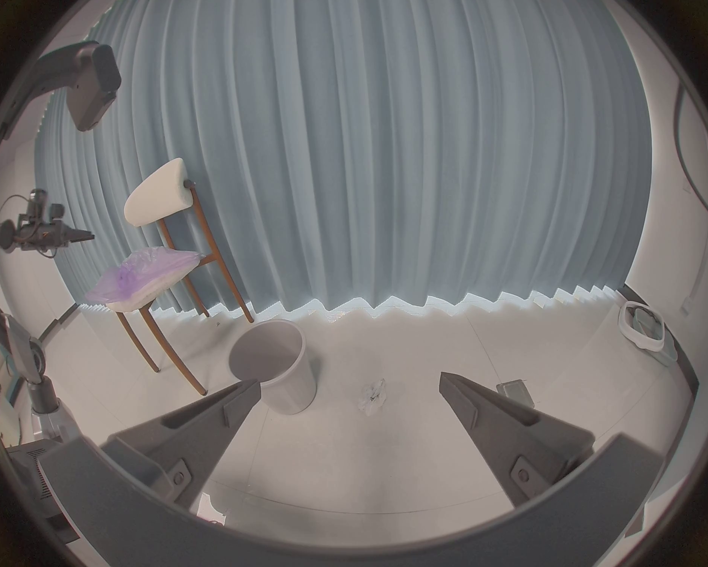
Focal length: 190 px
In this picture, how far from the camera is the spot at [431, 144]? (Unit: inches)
21.2 in

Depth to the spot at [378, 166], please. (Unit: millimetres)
604 mm

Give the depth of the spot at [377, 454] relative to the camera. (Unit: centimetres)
40.7 cm

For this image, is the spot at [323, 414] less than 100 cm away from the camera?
yes

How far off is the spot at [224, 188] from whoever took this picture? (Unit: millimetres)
634 mm

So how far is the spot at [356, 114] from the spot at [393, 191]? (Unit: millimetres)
298 mm

